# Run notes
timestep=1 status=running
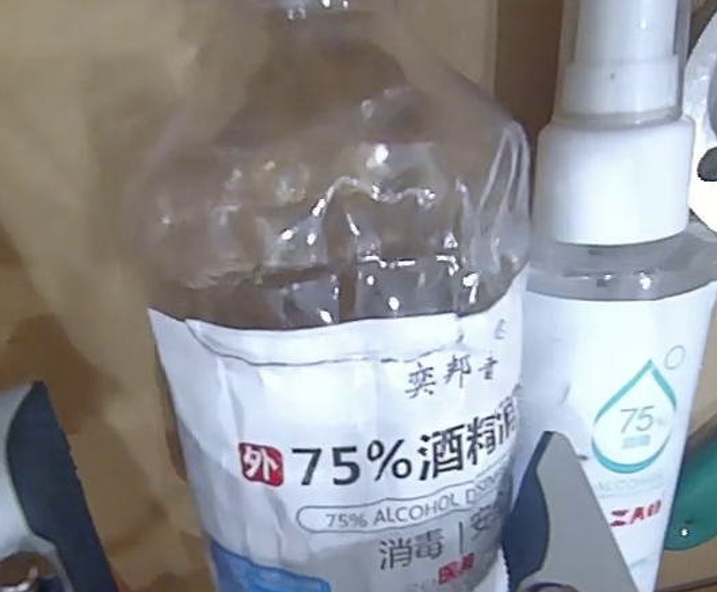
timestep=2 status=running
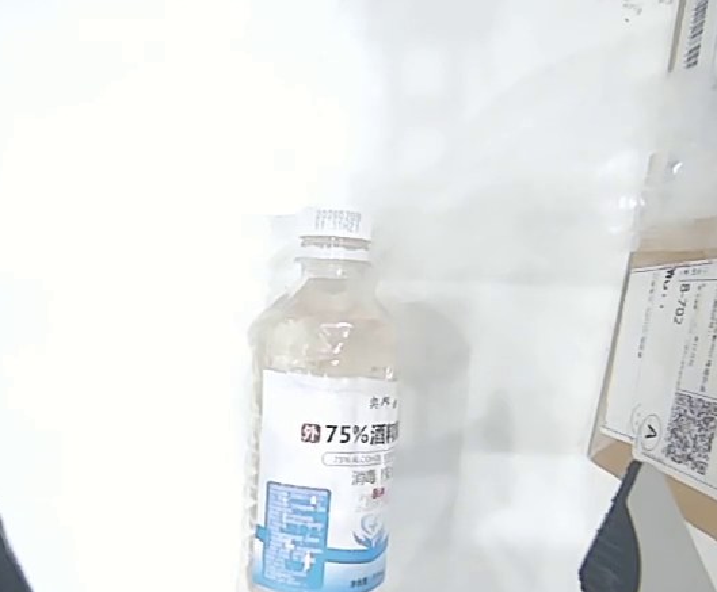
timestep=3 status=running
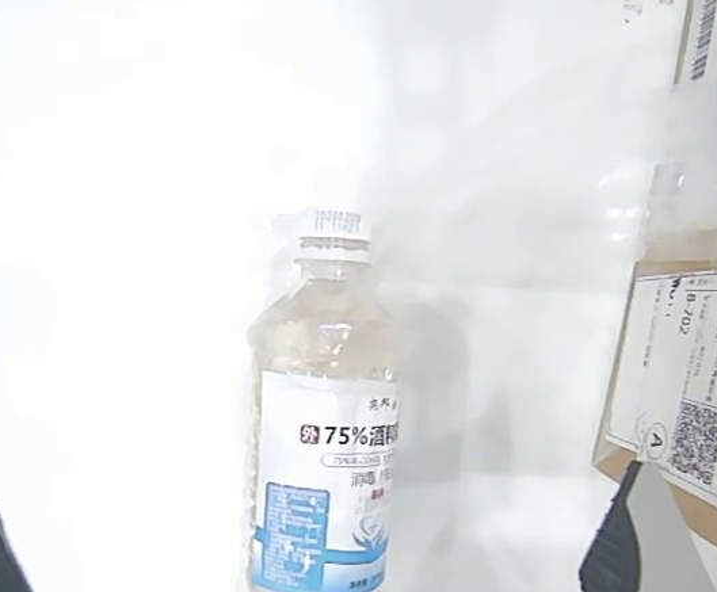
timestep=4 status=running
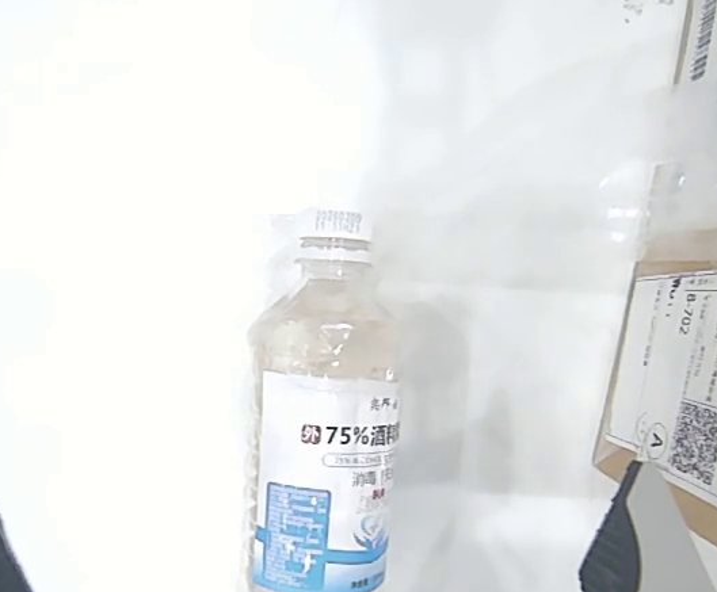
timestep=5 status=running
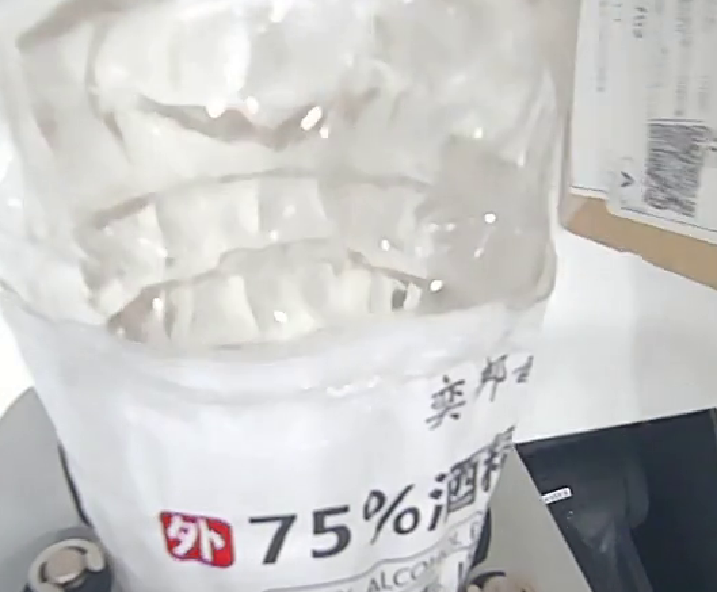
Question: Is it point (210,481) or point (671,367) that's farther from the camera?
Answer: The farther one is point (671,367).

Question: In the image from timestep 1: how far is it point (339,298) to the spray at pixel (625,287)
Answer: Just about 66 millimetres.

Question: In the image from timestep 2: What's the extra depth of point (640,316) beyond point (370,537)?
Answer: Approximately 46 millimetres.

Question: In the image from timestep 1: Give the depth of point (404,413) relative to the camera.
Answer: 94 millimetres or so.

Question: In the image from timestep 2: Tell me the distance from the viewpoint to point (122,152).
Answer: Point (122,152) sits about 295 millimetres away.

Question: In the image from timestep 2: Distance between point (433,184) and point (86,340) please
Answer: That's roughly 174 millimetres.

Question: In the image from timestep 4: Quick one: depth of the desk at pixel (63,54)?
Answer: I'd estimate 289 millimetres.

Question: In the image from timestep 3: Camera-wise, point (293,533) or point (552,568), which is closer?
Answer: Point (293,533).

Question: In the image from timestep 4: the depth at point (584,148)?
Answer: Approximately 315 millimetres.

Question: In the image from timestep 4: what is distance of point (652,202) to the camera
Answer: 313 millimetres.

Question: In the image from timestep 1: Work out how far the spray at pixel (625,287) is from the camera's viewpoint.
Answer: Roughly 127 millimetres from the viewpoint.

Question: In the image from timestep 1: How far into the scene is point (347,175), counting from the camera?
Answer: Its depth is about 81 millimetres.

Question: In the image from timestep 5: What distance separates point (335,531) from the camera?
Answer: 68 millimetres.

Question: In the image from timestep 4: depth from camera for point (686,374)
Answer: It's about 251 millimetres away.

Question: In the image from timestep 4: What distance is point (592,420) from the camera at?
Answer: It's roughly 319 millimetres from the lens.

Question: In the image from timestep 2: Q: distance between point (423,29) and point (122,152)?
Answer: Just about 140 millimetres.

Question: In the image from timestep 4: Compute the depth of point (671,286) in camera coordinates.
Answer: Around 276 millimetres.

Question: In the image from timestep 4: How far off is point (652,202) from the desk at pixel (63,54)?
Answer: Best guess: 266 millimetres.

